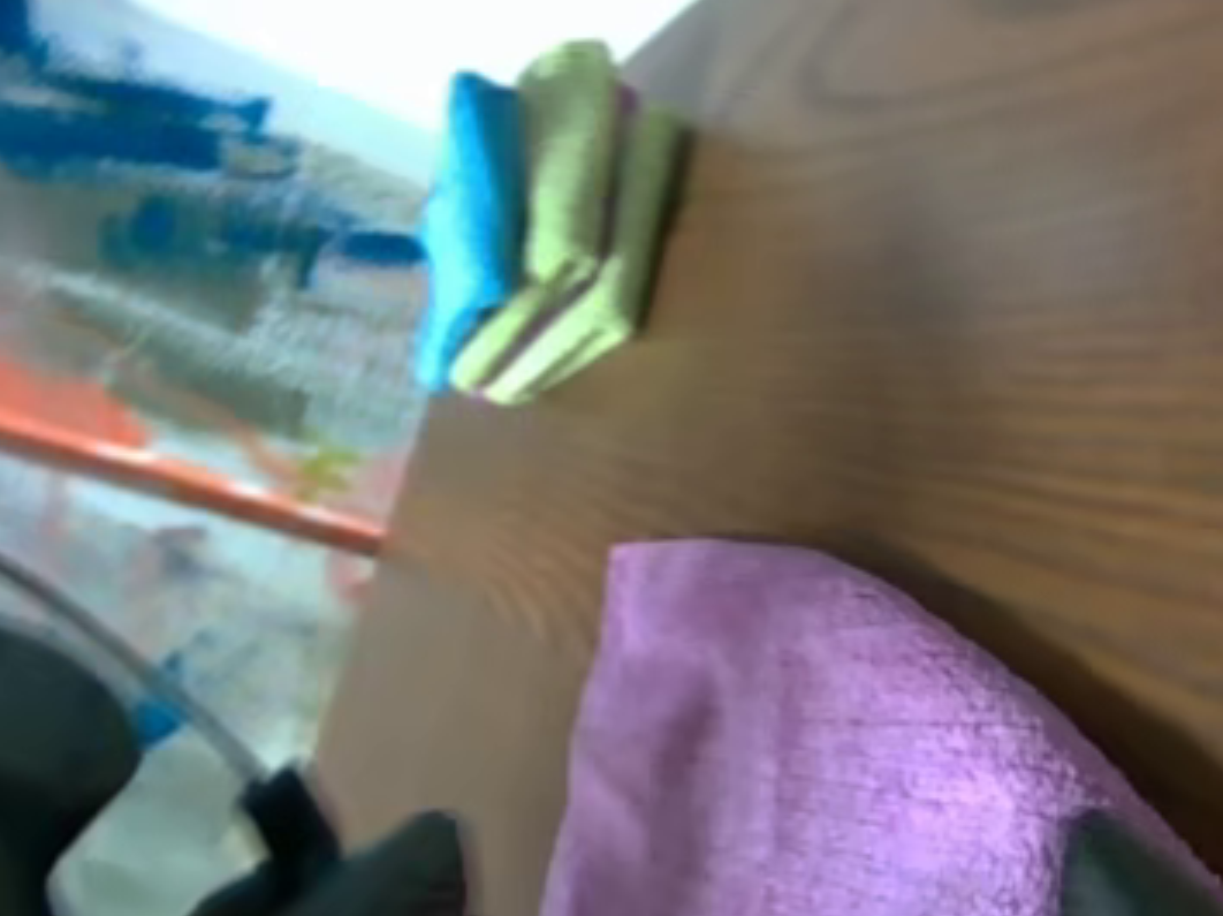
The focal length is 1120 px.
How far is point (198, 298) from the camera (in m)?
1.12
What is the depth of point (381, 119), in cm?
117.3
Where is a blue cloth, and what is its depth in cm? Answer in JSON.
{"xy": [471, 216], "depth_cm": 53.1}
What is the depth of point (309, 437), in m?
1.17
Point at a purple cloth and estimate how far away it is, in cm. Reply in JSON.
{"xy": [834, 782], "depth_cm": 26.6}
